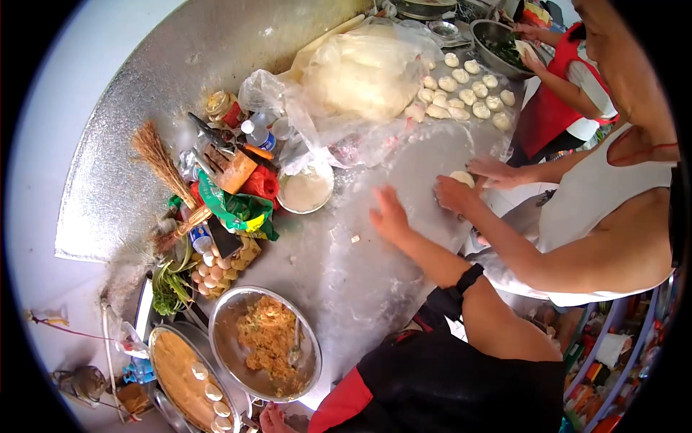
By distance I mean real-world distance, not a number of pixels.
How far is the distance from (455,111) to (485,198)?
106.3cm

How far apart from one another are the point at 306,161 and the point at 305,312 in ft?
1.40

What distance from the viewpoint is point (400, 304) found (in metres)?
0.56

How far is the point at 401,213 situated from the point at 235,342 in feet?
2.07

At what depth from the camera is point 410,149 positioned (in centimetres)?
65.1

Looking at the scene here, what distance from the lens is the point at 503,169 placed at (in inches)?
20.13

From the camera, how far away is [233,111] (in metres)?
0.52

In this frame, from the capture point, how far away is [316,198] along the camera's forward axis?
617mm

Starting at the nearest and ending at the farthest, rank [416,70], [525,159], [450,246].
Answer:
[450,246] < [416,70] < [525,159]

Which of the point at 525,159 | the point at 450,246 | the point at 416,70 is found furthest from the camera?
the point at 525,159

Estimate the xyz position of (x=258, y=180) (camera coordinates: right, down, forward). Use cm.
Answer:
(-23.0, -9.5, 52.1)

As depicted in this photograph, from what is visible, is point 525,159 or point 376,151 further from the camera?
point 525,159

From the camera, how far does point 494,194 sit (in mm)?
1335

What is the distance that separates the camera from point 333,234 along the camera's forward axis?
629mm

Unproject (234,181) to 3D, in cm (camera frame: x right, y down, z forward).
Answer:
(-28.0, -8.8, 48.6)

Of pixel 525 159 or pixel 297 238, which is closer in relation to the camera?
pixel 297 238

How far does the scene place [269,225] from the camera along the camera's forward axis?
651mm

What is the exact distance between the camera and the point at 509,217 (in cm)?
71.1

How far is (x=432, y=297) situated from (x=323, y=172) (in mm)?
433

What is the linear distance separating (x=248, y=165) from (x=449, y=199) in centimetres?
51.4

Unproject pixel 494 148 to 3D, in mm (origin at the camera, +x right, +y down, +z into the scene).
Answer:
(480, -229, 589)

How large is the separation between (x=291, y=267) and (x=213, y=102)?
0.55m
